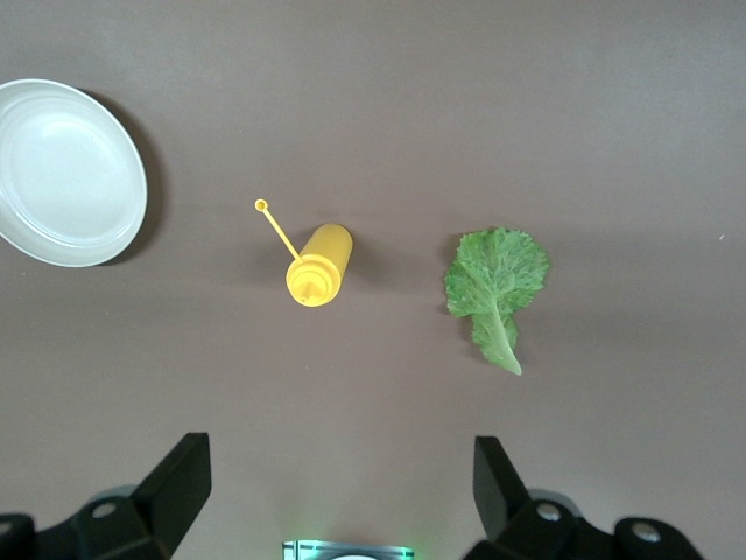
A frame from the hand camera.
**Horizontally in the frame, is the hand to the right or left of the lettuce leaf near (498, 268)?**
left

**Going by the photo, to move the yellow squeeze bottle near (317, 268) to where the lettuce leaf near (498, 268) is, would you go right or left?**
right

